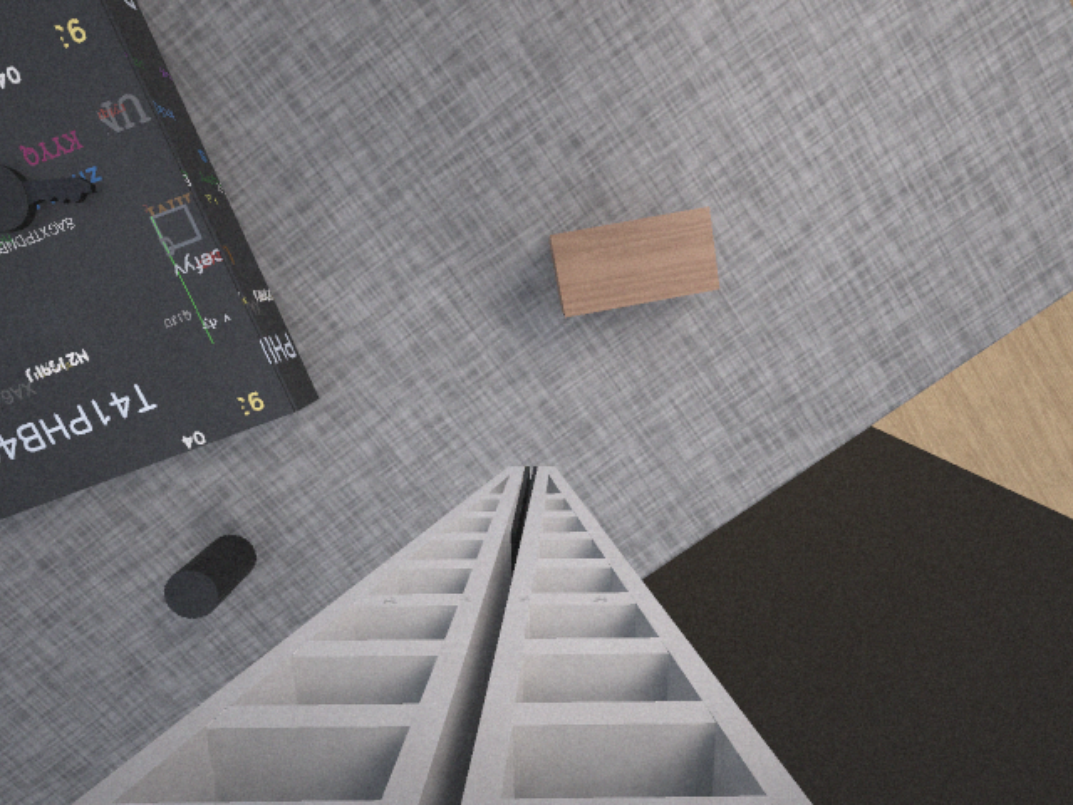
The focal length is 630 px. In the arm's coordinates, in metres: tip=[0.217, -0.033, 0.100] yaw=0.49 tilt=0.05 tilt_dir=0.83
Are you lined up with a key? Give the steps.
Key: pixel (12, 195)
Going straight down, the gripper lands at: (534, 407)
Offset right in the picture ≈ -0.165 m
Offset up in the picture ≈ 0.077 m
Picture right, in the arm's axes = (cos(yaw), sin(yaw)) = (cos(0.49), sin(0.49)) = (0.882, 0.471)
Picture up, in the arm's axes = (-sin(yaw), cos(yaw)) = (-0.471, 0.882)
Move = offset right * picture right + offset up * picture up = -0.165 * (0.882, 0.471) + 0.077 * (-0.471, 0.882) = (-0.182, -0.010) m
Target = tip + move = (0.217, -0.033) + (-0.182, -0.010) = (0.035, -0.043) m
Length of the move = sqrt((-0.182)^2 + (-0.010)^2) = 0.182 m
Lined up (within 0.02 m)? 0.182 >= 0.02, so no
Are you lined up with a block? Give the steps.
Block: pixel (634, 262)
Going straight down, the gripper lands at: (534, 407)
Offset right in the picture ≈ 0.035 m
Offset up in the picture ≈ 0.056 m
Picture right, in the arm's axes = (cos(yaw), sin(yaw)) = (cos(0.49), sin(0.49)) = (0.882, 0.471)
Picture up, in the arm's axes = (-sin(yaw), cos(yaw)) = (-0.471, 0.882)
Move = offset right * picture right + offset up * picture up = 0.035 * (0.882, 0.471) + 0.056 * (-0.471, 0.882) = (0.004, 0.066) m
Target = tip + move = (0.217, -0.033) + (0.004, 0.066) = (0.221, 0.033) m
Length of the move = sqrt(0.004^2 + 0.066^2) = 0.066 m
Lined up (within 0.02 m)? 0.066 >= 0.02, so no
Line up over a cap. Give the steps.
Cap: pixel (210, 577)
Going straight down, the gripper lands at: (534, 407)
Offset right in the picture ≈ -0.116 m
Offset up in the picture ≈ -0.055 m
Picture right, in the arm's axes = (cos(yaw), sin(yaw)) = (cos(0.49), sin(0.49)) = (0.882, 0.471)
Picture up, in the arm's axes = (-sin(yaw), cos(yaw)) = (-0.471, 0.882)
Move = offset right * picture right + offset up * picture up = -0.116 * (0.882, 0.471) + (-0.055) * (-0.471, 0.882) = (-0.076, -0.103) m
Target = tip + move = (0.217, -0.033) + (-0.076, -0.103) = (0.141, -0.136) m
Length of the move = sqrt((-0.076)^2 + (-0.103)^2) = 0.128 m
Lined up before moving (within 0.02 m)? 0.128 >= 0.02, so no
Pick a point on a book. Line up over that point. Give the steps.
Book: pixel (72, 294)
Going straight down, the gripper lands at: (534, 407)
Offset right in the picture ≈ -0.154 m
Offset up in the picture ≈ 0.046 m
Picture right, in the arm's axes = (cos(yaw), sin(yaw)) = (cos(0.49), sin(0.49)) = (0.882, 0.471)
Picture up, in the arm's axes = (-sin(yaw), cos(yaw)) = (-0.471, 0.882)
Move = offset right * picture right + offset up * picture up = -0.154 * (0.882, 0.471) + 0.046 * (-0.471, 0.882) = (-0.157, -0.032) m
Target = tip + move = (0.217, -0.033) + (-0.157, -0.032) = (0.060, -0.065) m
Length of the move = sqrt((-0.157)^2 + (-0.032)^2) = 0.160 m
Lined up before moving (within 0.02 m)? 0.160 >= 0.02, so no
